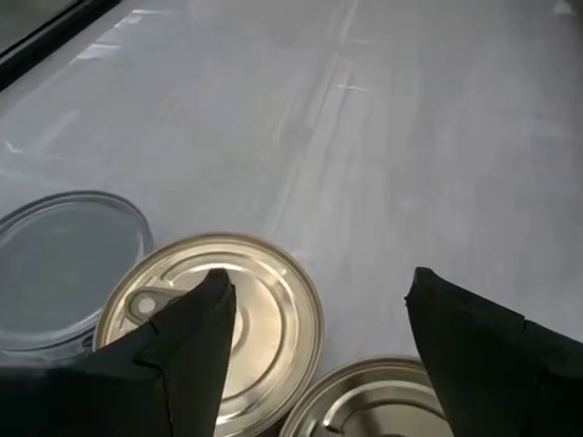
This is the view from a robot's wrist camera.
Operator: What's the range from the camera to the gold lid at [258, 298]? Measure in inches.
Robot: 6.3
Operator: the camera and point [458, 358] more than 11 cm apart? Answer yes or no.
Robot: no
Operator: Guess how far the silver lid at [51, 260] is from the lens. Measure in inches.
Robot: 7.1
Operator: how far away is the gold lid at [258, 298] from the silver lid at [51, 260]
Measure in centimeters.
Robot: 10.1
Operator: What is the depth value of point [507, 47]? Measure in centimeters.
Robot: 37.7
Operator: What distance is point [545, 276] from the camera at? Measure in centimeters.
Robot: 21.7
